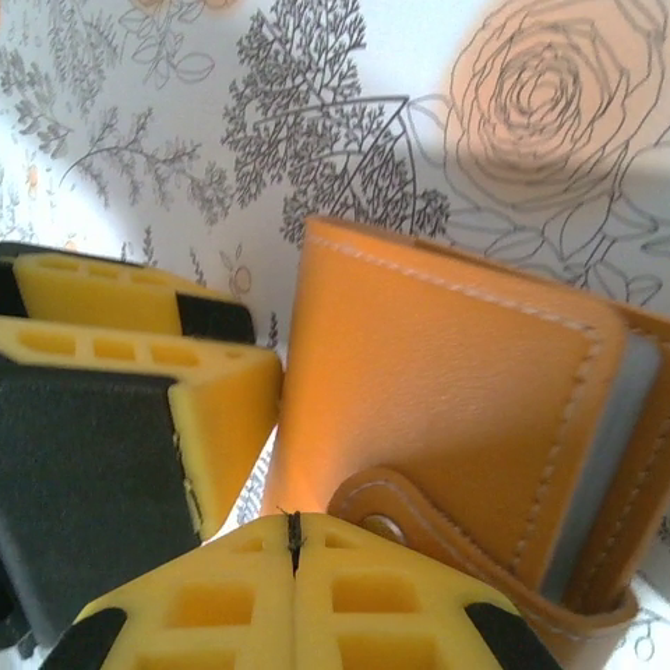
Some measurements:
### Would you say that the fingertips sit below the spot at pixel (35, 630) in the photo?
No.

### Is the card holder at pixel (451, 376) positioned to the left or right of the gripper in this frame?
Hmm, right.

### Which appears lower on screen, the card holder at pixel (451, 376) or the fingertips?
In the photo, the fingertips appear lower than the card holder at pixel (451, 376).

